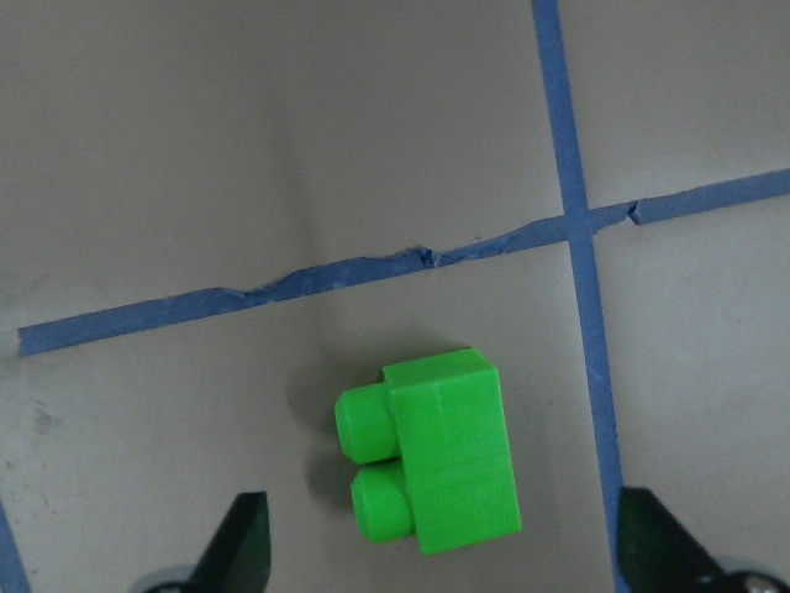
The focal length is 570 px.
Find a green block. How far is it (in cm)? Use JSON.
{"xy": [428, 429], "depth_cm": 19.3}
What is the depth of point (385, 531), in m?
0.201
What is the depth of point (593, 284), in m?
0.228
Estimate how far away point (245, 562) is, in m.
0.123
